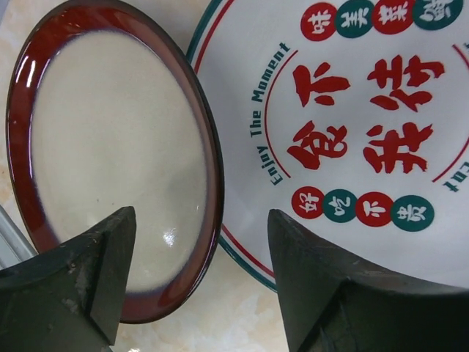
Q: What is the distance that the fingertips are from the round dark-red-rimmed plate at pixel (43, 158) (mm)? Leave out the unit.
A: 176
